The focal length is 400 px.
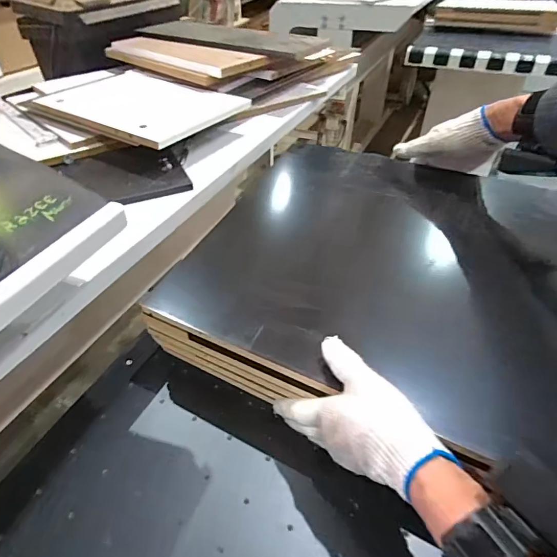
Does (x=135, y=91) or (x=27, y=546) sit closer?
(x=27, y=546)

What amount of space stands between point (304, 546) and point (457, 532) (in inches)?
6.75

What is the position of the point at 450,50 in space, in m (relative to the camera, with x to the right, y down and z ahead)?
(0.721, -0.979, 1.800)

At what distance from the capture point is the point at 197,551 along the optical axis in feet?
1.286

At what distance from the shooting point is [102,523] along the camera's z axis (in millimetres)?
405

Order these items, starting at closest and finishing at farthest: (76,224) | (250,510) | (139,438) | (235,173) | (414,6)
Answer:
(76,224), (250,510), (139,438), (235,173), (414,6)

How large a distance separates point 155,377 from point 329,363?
0.255 meters

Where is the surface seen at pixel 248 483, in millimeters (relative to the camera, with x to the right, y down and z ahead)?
(-36, 221, 441)

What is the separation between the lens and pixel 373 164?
0.715 metres

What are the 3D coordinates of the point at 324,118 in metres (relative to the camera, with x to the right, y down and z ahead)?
(0.244, -0.922, 2.338)

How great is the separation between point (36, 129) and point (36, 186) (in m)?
0.400

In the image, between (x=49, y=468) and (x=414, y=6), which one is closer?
(x=49, y=468)

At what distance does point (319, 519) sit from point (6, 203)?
44.1cm

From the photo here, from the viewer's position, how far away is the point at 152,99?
832 mm

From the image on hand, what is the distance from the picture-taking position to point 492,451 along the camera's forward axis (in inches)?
14.58

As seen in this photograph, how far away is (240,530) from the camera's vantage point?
1.338 ft

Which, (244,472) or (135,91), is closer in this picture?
(244,472)

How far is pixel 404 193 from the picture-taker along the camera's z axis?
2.127 ft

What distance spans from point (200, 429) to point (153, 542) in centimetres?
12.2

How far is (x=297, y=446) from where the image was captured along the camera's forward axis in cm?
47.1

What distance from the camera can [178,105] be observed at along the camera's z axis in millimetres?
798

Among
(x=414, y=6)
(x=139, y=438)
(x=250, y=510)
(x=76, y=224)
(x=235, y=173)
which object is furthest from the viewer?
(x=414, y=6)

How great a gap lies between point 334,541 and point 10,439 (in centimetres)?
140.9
